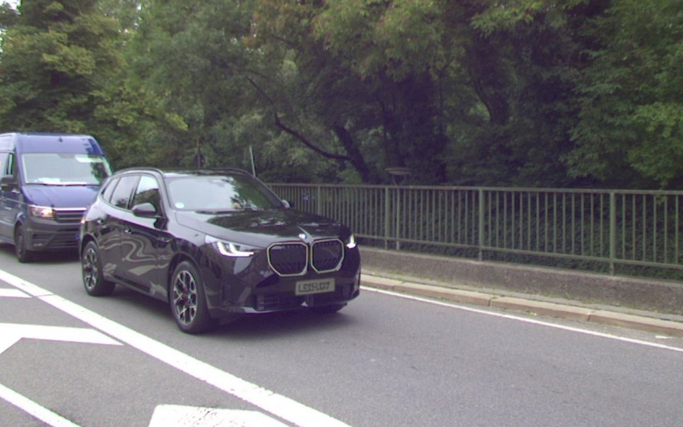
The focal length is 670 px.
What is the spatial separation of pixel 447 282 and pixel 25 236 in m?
7.85

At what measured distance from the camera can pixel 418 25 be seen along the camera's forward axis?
439 inches

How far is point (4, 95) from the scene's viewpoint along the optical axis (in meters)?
31.7

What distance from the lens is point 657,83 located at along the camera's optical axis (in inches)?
515

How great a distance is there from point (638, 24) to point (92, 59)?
88.8 ft

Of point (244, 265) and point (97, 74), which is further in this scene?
point (97, 74)

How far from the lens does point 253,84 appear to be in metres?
21.4

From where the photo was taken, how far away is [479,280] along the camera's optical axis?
9059 millimetres

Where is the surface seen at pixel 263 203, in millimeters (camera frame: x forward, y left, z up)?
(8356, 964, 120)

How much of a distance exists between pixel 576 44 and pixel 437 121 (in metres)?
5.33

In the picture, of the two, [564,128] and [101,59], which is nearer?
[564,128]

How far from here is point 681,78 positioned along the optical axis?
40.3 feet

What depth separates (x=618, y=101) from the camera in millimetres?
13025

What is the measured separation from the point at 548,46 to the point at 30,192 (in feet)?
34.4

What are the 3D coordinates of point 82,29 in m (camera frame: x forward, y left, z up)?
(32.07, 12.44, 8.60)

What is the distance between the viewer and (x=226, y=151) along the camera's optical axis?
63600 mm

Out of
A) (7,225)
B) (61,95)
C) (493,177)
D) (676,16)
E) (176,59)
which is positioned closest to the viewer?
(676,16)

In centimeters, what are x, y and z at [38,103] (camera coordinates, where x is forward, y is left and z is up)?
(3234, 1452, 514)

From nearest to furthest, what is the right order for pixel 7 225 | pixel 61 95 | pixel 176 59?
1. pixel 7 225
2. pixel 176 59
3. pixel 61 95

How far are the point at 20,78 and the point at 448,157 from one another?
26160 millimetres

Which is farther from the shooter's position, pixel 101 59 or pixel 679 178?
pixel 101 59

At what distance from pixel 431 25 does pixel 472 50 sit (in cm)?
547

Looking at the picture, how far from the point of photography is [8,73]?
1294 inches
